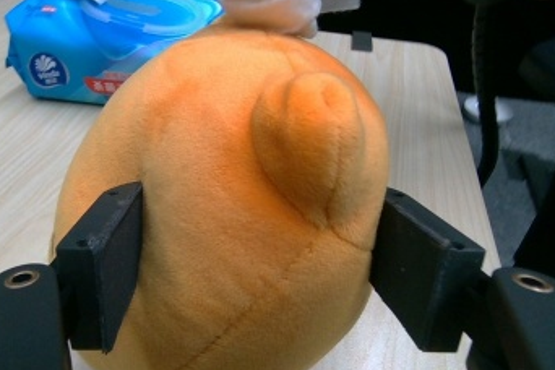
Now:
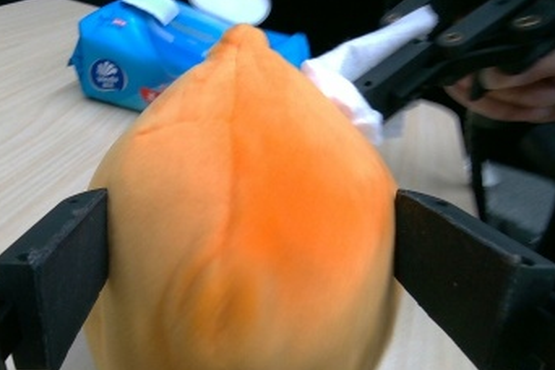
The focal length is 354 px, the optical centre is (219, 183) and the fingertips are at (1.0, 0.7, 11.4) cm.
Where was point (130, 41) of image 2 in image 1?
[63, 28]
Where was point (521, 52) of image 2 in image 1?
out of view
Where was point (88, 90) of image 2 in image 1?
[33, 89]
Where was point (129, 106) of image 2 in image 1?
[79, 100]
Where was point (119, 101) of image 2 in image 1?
[68, 96]
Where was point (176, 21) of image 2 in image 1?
out of view
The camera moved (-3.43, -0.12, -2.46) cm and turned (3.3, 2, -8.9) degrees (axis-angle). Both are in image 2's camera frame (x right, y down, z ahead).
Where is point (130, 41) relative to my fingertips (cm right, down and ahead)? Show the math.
Same point in image 1: (63, 28)
Lens distortion: small
Without the rotation = (63, 28) rotated by (-3.3, -2, 8.9) degrees = (76, 27)
Disparity in x = 76 - 130 = -54 px
Pixels from centre = 76 - 219 = -143 px
Depth = (focal length × move right - pixels from centre × move ahead) / disparity = (354 × (-3.43) - (-143) × (-2.46)) / (-54) = (-1214.22 - 351.78) / (-54) = -1566 / (-54) = 29.0 cm
Right of the camera = (x - centre x) × depth / focal length = (130 - 219) × 29.0 / 354 = -7.3 cm
Down from the camera = (y - centre y) × depth / focal length = (41 - 183) × 29.0 / 354 = -11.6 cm
Offset = (right, down, depth) - fingertips = (-7.3, -11.6, 29.0) - (1.0, 0.7, 11.4) = (-8.3, -12.3, 17.6) cm
Between the fingers? no
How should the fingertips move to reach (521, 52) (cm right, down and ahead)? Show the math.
Same point in image 1: out of view, so can't triangulate
Depth by eye ≈ 12.9 cm
Right of the camera ≈ 11.2 cm
Down from the camera ≈ -4.8 cm
Offset = (right, down, depth) - fingertips = (11.2, -4.8, 12.9) - (1.0, 0.7, 11.4) = (10.2, -5.5, 1.5) cm
Between the fingers? no
